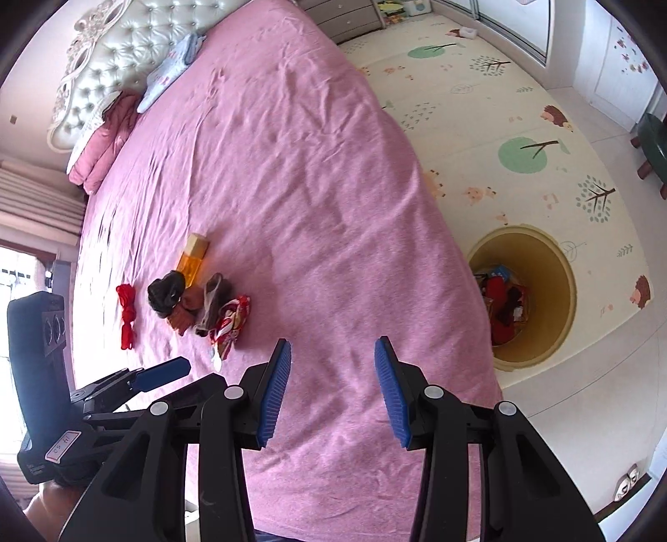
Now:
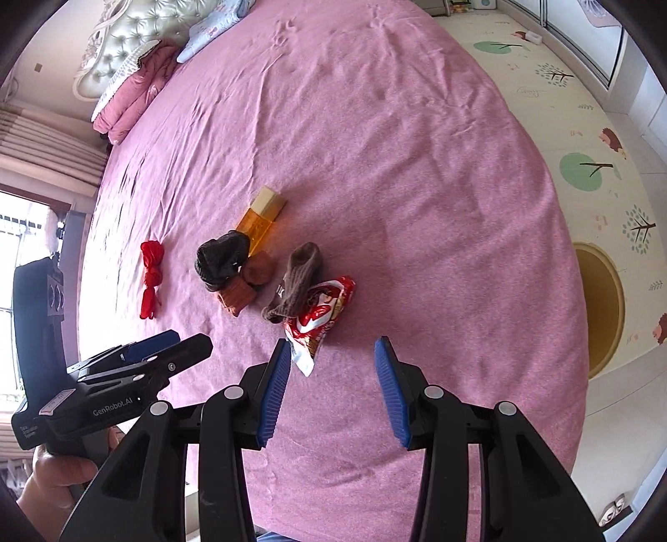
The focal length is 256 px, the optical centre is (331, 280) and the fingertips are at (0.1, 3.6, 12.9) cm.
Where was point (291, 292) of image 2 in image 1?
[206, 311]
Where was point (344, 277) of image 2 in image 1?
[241, 295]
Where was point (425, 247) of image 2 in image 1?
[296, 263]
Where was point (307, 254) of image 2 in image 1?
[215, 282]
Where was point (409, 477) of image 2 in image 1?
[315, 459]
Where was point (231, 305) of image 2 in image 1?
[175, 327]
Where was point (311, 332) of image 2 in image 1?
[218, 339]
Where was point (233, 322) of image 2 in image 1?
[182, 341]
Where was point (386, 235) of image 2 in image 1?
[272, 258]
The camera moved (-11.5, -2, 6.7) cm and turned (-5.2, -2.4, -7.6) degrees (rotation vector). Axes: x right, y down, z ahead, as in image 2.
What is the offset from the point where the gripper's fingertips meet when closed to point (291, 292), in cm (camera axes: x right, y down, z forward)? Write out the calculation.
Same point in image 1: (206, 311)
Lens distortion: too large to triangulate
Depth ≈ 25.1 cm
Right of the camera = (x - centre x) * depth / focal length = (291 - 331) * 25.1 / 256 = -3.9 cm
Down from the camera = (y - centre y) * depth / focal length = (292 - 280) * 25.1 / 256 = 1.2 cm
Offset = (right, down, depth) - fingertips = (-3.9, 1.2, 25.1) - (0.1, 3.6, 12.9) = (-4.0, -2.4, 12.2) cm
Is that point where the fingertips would close? no
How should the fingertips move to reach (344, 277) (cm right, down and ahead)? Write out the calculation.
Same point in image 1: (241, 295)
Lens distortion: small
With the camera's turn undone = (241, 295) rotated by (5.2, 2.4, 7.6) degrees = (253, 261)
Shift in x = 253 - 344 = -91 px
Pixels from centre = 253 - 331 = -78 px
Depth = (focal length * move right - pixels from centre * move ahead) / shift = (256 * (-11.5) - (-78) * 6.7) / (-91) = (-2944 - (-522.6)) / (-91) = -2421.4 / (-91) = 26.6 cm
Right of the camera = (x - centre x) * depth / focal length = (344 - 331) * 26.6 / 256 = 1.4 cm
Down from the camera = (y - centre y) * depth / focal length = (277 - 280) * 26.6 / 256 = -0.3 cm
Offset = (right, down, depth) - fingertips = (1.4, -0.3, 26.6) - (0.1, 3.6, 12.9) = (1.3, -3.9, 13.7) cm
Is that point where the fingertips would close? no
